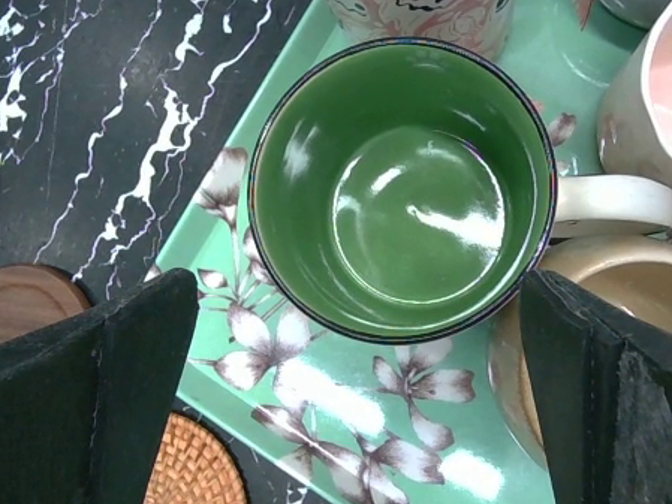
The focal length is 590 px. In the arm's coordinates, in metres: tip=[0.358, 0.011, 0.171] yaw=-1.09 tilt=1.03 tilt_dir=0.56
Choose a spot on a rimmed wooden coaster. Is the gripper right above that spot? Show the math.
Rimmed wooden coaster: at (14, 301)
Spot straight below the gripper: (404, 290)
Error right in the picture ≈ -0.215 m
Error up in the picture ≈ -0.005 m
Picture right, in the arm's axes = (cos(yaw), sin(yaw)) = (cos(-1.09), sin(-1.09)) = (0.462, -0.887)
Picture up, in the arm's axes = (-sin(yaw), cos(yaw)) = (0.887, 0.462)
Move = error right · picture right + error up · picture up = -0.215 · (0.462, -0.887) + (-0.005) · (0.887, 0.462) = (-0.104, 0.188) m
New position = tip + move = (0.358, 0.011) + (-0.104, 0.188) = (0.254, 0.199) m
Distance to move = √((-0.104)² + 0.188²) = 0.215 m
Lined up (within 0.02 m)? 0.215 ≥ 0.02, so no
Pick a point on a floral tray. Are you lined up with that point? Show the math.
Floral tray: at (392, 431)
Spot straight below the gripper: (404, 290)
Error right in the picture ≈ -0.007 m
Error up in the picture ≈ -0.070 m
Picture right, in the arm's axes = (cos(yaw), sin(yaw)) = (cos(-1.09), sin(-1.09)) = (0.462, -0.887)
Picture up, in the arm's axes = (-sin(yaw), cos(yaw)) = (0.887, 0.462)
Move = error right · picture right + error up · picture up = -0.007 · (0.462, -0.887) + (-0.070) · (0.887, 0.462) = (-0.065, -0.026) m
New position = tip + move = (0.358, 0.011) + (-0.065, -0.026) = (0.293, -0.015) m
Distance to move = √((-0.065)² + (-0.026)²) = 0.070 m
Lined up (within 0.02 m)? 0.070 ≥ 0.02, so no
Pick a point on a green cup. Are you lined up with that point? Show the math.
Green cup: at (406, 186)
Spot straight below the gripper: (404, 290)
Error right in the picture ≈ 0.002 m
Error up in the picture ≈ 0.051 m
Picture right, in the arm's axes = (cos(yaw), sin(yaw)) = (cos(-1.09), sin(-1.09)) = (0.462, -0.887)
Picture up, in the arm's axes = (-sin(yaw), cos(yaw)) = (0.887, 0.462)
Move = error right · picture right + error up · picture up = 0.002 · (0.462, -0.887) + 0.051 · (0.887, 0.462) = (0.046, 0.022) m
New position = tip + move = (0.358, 0.011) + (0.046, 0.022) = (0.404, 0.033) m
Distance to move = √(0.046² + 0.022²) = 0.051 m
Lined up (within 0.02 m)? 0.051 ≥ 0.02, so no
